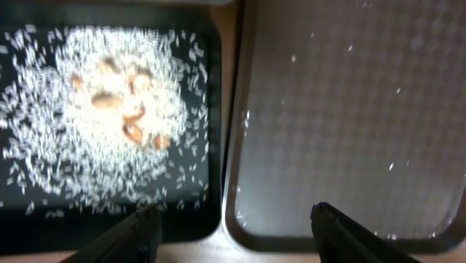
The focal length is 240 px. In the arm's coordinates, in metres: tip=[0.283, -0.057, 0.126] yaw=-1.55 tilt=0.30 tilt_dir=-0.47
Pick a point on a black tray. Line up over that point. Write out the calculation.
Black tray: pixel (40, 223)
Spot straight below the gripper: (213, 141)
Offset right in the image ≈ -0.160 m
Offset up in the image ≈ -0.075 m
Image right, in the arm's axes = (cos(yaw), sin(yaw)) = (cos(-1.55), sin(-1.55)) = (0.021, -1.000)
Image up, in the arm's axes = (-sin(yaw), cos(yaw)) = (1.000, 0.021)
Move = offset right * image right + offset up * image up = -0.160 * (0.021, -1.000) + (-0.075) * (1.000, 0.021) = (-0.078, 0.158) m
Target = tip + move = (0.283, -0.057) + (-0.078, 0.158) = (0.205, 0.101) m
Length of the move = sqrt((-0.078)^2 + 0.158^2) = 0.176 m
Lined up to begin with (within 0.02 m)? 0.176 >= 0.02, so no
